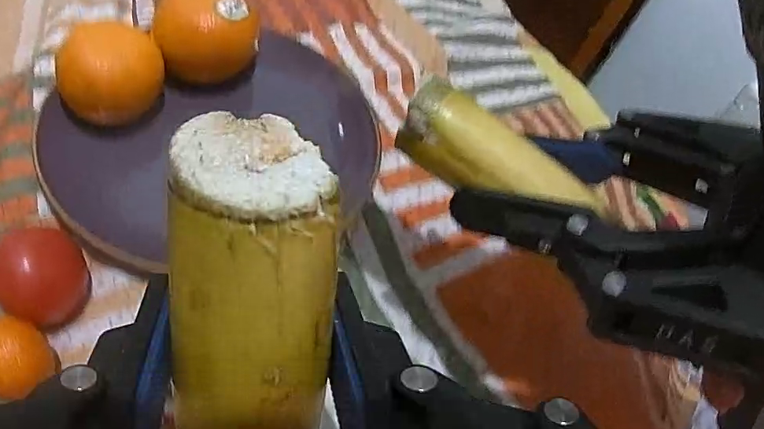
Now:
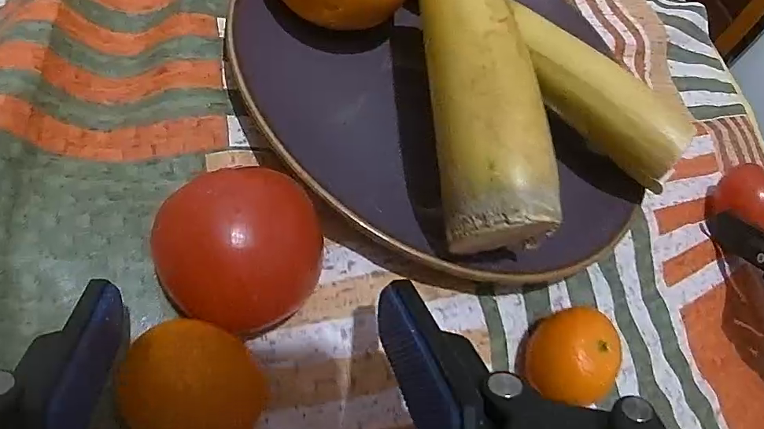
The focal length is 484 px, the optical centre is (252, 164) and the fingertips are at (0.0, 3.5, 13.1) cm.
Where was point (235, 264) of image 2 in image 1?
[23, 281]
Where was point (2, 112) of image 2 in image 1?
out of view
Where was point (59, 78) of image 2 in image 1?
out of view
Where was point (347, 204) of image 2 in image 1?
[110, 243]
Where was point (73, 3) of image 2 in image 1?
out of view
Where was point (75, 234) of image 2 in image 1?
out of view
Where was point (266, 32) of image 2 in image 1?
[60, 135]
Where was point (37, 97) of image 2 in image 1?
out of view
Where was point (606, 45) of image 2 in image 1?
[358, 84]
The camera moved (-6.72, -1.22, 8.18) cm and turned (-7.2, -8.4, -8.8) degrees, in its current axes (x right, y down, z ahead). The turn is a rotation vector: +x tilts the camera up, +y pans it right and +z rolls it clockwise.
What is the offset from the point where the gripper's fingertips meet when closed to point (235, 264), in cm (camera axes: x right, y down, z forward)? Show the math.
In image 1: (23, 281)
Lens distortion: too large to triangulate
Depth by eye ≈ 11.2 cm
Right of the camera = (x − centre x) × depth ÷ focal length = (235 − 252) × 11.2 ÷ 484 = -0.4 cm
Down from the camera = (y − centre y) × depth ÷ focal length = (264 − 164) × 11.2 ÷ 484 = 2.3 cm
Offset = (right, down, depth) − fingertips = (-0.4, 2.3, 11.2) − (0.0, 3.5, 13.1) = (-0.4, -1.2, -1.9) cm
Between the fingers? maybe
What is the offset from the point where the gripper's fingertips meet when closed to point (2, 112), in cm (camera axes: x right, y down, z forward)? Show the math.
In image 1: out of view, so can't triangulate
Depth by eye ≈ 14.2 cm
Right of the camera ≈ -8.1 cm
Down from the camera ≈ -1.7 cm
Offset = (right, down, depth) − fingertips = (-8.1, -1.7, 14.2) − (0.0, 3.5, 13.1) = (-8.1, -5.2, 1.1) cm
Between the fingers? no
